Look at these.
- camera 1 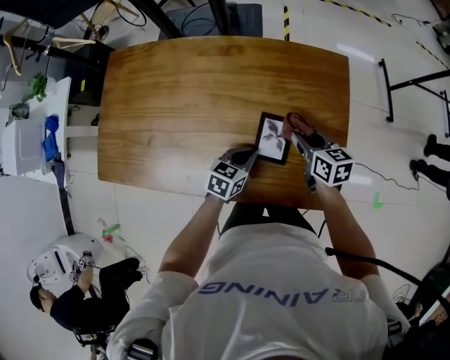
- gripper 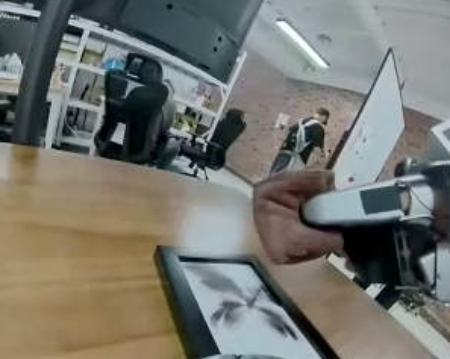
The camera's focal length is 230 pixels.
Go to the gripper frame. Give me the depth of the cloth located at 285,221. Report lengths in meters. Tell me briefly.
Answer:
Around 0.19 metres.
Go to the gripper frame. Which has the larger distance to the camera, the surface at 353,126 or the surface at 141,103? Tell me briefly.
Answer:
The surface at 141,103 is further away.
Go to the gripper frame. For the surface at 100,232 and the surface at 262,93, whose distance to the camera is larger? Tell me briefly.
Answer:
Probably the surface at 262,93.
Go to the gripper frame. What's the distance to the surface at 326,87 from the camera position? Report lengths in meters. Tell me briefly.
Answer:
Depth: 3.91 metres.
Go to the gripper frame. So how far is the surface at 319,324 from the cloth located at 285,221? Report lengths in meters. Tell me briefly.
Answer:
Looks like 0.11 metres.
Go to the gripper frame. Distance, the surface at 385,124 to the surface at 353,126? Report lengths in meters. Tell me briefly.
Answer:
Straight line: 0.58 metres.
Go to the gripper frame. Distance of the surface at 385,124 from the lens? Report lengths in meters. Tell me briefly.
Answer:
Around 1.51 metres.
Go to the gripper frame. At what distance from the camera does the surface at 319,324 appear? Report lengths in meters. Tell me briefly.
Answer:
Depth: 0.18 metres.
